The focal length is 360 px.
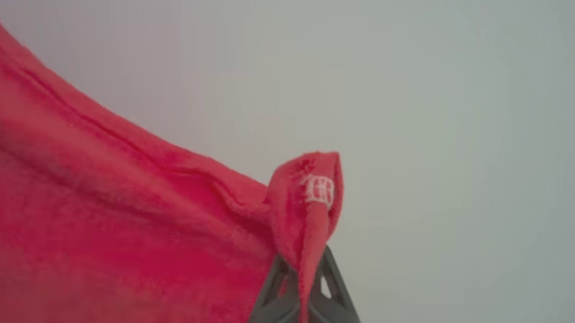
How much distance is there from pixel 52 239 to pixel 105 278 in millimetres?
32

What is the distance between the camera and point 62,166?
0.17m

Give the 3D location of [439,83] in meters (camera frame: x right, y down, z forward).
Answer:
(0.083, -0.042, 0.198)

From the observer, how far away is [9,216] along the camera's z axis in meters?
0.18

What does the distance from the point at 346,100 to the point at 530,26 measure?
0.10m

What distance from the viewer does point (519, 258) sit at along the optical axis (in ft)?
0.71

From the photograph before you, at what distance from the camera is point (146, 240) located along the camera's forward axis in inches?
6.99

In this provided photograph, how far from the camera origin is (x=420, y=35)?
0.19 m

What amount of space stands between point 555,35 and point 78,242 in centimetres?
26.0

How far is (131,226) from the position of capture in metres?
0.18

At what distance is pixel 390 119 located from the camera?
0.690 feet

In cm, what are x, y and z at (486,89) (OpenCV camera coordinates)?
(10.6, -3.8, 19.3)

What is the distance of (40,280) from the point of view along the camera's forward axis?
0.584 ft

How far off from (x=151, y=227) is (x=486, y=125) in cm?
18.7

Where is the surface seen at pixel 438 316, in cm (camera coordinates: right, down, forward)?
(11.0, 11.2, 24.1)

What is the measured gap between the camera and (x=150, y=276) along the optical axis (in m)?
0.18

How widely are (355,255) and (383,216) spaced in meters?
0.04

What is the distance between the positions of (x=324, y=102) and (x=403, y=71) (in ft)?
0.15
